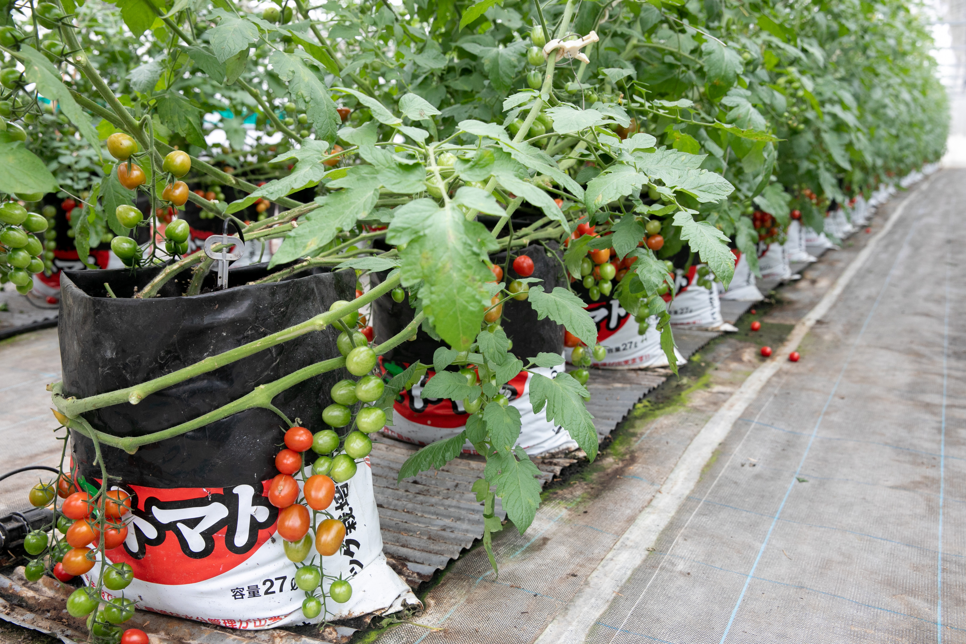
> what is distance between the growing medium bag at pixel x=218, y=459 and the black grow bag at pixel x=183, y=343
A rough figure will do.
about 13 cm
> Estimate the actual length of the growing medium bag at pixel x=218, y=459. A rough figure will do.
about 41 cm
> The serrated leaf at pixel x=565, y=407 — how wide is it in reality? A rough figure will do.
about 5 cm
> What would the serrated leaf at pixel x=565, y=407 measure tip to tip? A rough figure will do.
about 11 cm
